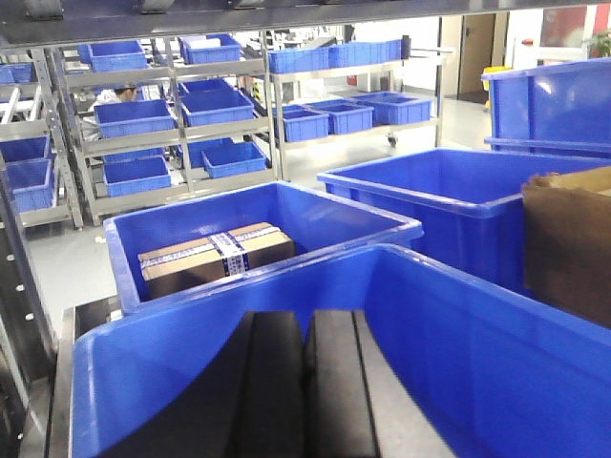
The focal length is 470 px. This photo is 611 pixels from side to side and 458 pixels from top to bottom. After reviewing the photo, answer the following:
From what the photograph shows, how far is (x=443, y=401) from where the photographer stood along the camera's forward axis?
0.470 meters

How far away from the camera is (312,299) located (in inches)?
19.81

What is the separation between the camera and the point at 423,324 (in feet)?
1.569

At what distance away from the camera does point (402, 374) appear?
0.535 metres

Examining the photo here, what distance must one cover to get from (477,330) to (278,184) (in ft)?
1.994

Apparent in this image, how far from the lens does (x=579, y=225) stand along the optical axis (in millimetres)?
550

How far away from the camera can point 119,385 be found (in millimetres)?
427

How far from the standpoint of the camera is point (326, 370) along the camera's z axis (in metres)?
0.089

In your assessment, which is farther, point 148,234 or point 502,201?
point 148,234

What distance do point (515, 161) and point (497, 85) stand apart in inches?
10.88

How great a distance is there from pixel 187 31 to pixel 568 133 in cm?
79.3

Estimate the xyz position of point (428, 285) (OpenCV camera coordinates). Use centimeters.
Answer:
(12.8, 7.5, 46.0)

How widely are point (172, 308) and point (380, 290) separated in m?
0.228

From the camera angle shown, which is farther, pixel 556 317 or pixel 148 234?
pixel 148 234

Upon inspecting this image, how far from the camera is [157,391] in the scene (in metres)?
0.445

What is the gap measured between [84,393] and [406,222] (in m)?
0.405

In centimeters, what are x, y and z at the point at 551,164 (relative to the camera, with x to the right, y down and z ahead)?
(46.7, -7.9, 87.6)

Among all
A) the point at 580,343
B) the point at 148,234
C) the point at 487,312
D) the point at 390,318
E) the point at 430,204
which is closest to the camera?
the point at 580,343

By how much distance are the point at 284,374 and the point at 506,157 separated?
3.192ft

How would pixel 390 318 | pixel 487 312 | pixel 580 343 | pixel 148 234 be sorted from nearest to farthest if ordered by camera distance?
pixel 580 343 < pixel 487 312 < pixel 390 318 < pixel 148 234

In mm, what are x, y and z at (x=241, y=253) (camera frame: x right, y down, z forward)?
(-93, 78, 810)

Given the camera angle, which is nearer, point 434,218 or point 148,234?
point 434,218

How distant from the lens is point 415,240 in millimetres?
733
